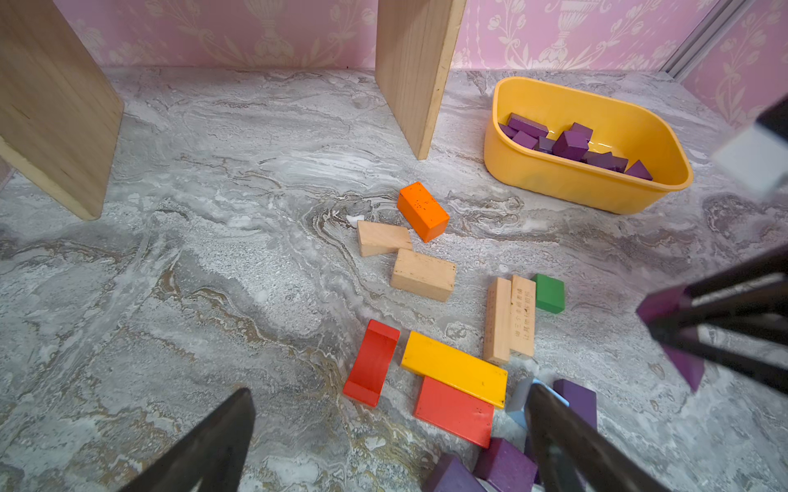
Q1. I'm wondering whether the orange block at (425,214) is less wide than 0.021 m. (yes/no)
A1. no

Q2. I'm wondering whether the red arch block at (362,388) is less wide than 0.06 m. (yes/no)
A2. yes

Q3. which one is more distant the red arch block at (362,388) or the orange block at (425,214)
A3. the orange block

Q4. Give me the longest visible dimension of the yellow block at (431,359). (Unit: m) Roughly is fine.
A4. 0.09 m

Q5. Which is further off, the yellow block at (431,359) or the purple brick at (505,467)?
A5. the yellow block

Q6. Looking at this picture, how long is the orange block at (425,214)? (Unit: m) Roughly is fine.
A6. 0.07 m

